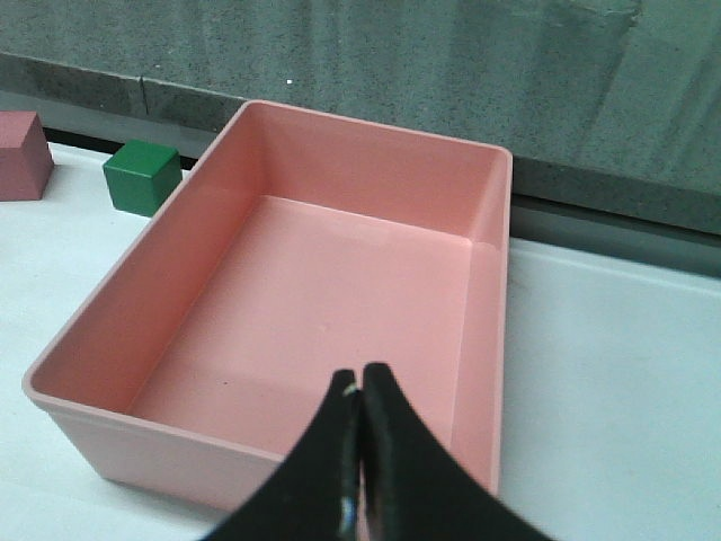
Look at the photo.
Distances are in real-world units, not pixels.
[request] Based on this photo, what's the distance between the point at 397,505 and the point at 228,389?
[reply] 13.7 inches.
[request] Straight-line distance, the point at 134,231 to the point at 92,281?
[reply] 2.6 inches.
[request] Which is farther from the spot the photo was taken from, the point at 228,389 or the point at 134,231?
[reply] The point at 134,231.
